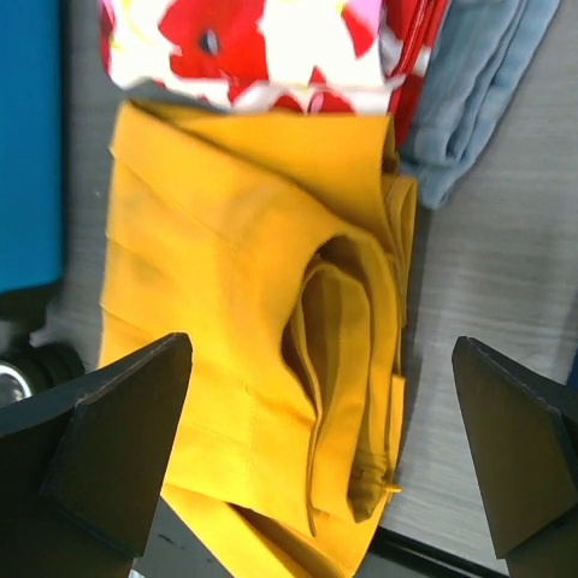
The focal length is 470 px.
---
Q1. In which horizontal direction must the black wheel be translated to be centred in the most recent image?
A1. right

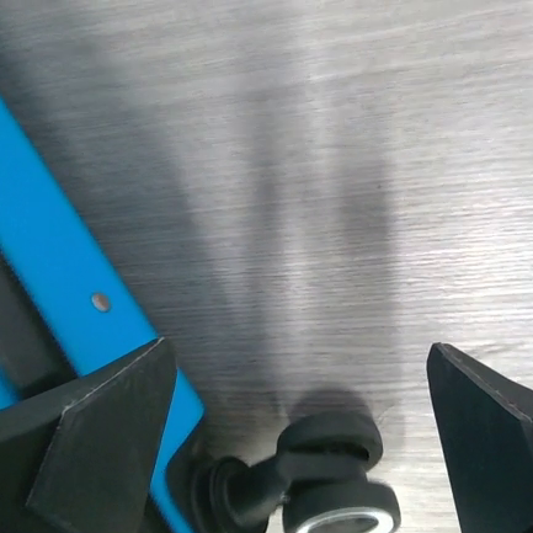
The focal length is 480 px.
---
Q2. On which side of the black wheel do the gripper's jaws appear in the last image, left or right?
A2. left

